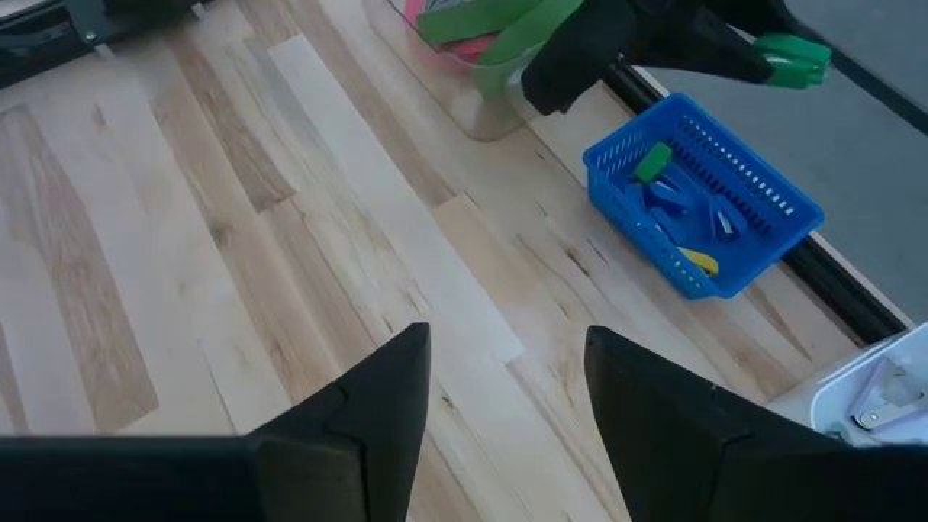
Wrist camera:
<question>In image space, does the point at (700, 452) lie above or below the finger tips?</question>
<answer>below</answer>
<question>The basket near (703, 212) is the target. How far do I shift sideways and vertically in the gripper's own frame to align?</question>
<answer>right: 19.7 cm, down: 4.7 cm</answer>
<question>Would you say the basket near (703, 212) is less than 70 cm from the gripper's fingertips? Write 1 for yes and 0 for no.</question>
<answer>1</answer>
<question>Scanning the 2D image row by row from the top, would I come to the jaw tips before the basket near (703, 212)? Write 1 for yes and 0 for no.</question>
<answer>0</answer>
